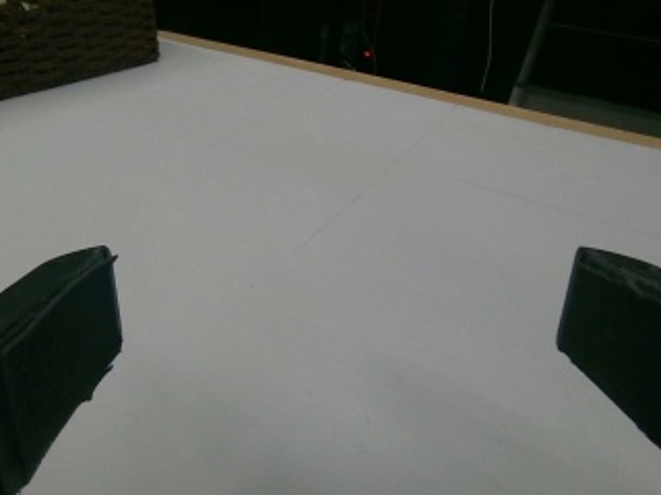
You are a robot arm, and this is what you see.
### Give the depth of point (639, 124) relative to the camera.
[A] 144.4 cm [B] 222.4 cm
A

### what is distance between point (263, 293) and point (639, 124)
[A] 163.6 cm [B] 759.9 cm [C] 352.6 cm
A

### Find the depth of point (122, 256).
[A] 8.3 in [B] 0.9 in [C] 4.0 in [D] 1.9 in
A

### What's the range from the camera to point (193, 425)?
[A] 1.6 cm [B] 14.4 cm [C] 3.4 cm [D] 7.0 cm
B

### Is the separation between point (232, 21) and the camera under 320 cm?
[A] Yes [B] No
A

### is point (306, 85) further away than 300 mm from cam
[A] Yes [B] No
A

